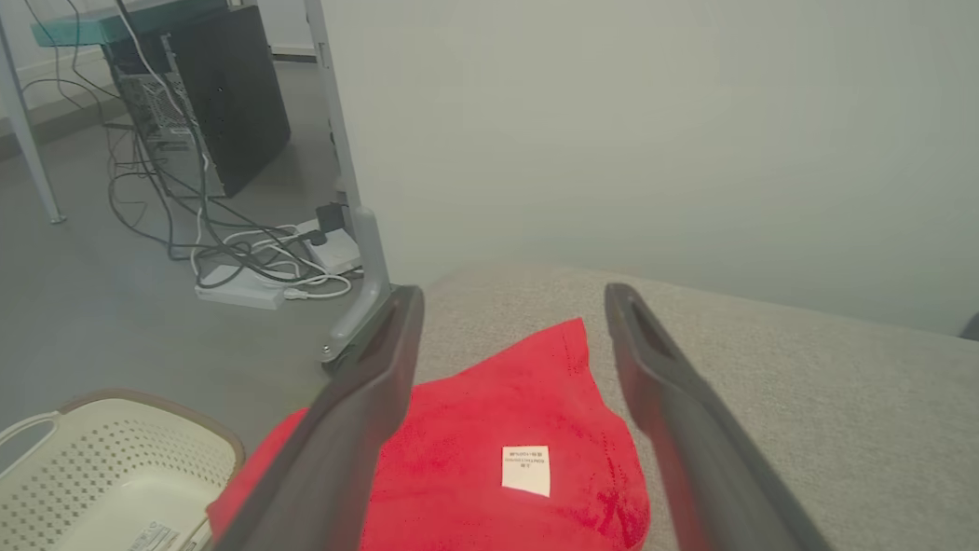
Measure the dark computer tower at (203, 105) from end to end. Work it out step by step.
Actual size ≈ 45.7 cm
Endpoints: (179, 23), (231, 195)
Size in pixels = √((231 − 179)² + (195 − 23)²) = 180 px
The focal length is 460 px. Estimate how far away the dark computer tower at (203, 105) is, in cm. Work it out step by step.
Distance = focal length × actual size ÷ size in pixels = 460 × 45.7 ÷ 180 = 116.8 cm
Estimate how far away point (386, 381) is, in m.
0.079
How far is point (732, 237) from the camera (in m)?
0.635
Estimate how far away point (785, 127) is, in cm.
54.1
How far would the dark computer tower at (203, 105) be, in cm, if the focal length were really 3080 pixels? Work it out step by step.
Distance = focal length × actual size ÷ size in pixels = 3080 × 45.7 ÷ 180 = 782.0 cm
